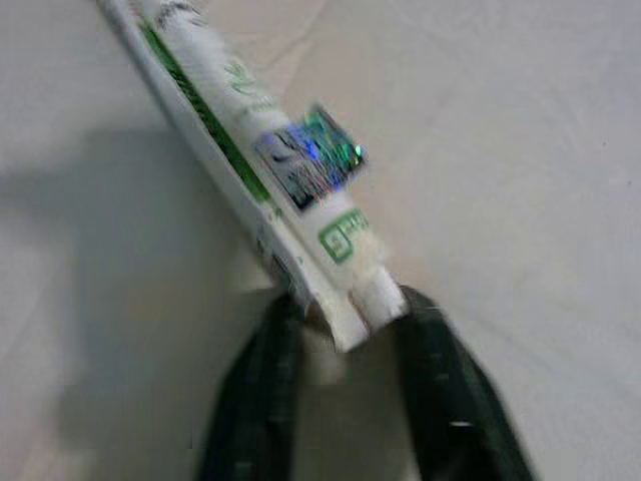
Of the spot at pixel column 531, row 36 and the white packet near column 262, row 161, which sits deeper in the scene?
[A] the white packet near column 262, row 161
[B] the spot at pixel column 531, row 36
B

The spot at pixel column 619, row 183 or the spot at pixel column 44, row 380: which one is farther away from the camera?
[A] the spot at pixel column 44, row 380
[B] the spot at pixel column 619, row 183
B

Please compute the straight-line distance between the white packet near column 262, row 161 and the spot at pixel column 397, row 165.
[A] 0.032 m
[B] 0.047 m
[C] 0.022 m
B

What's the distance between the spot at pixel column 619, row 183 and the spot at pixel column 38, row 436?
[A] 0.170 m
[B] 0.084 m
A

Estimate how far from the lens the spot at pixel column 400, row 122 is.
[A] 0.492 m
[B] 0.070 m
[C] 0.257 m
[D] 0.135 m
D

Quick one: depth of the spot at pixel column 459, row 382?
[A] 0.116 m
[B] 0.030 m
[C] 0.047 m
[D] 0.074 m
D

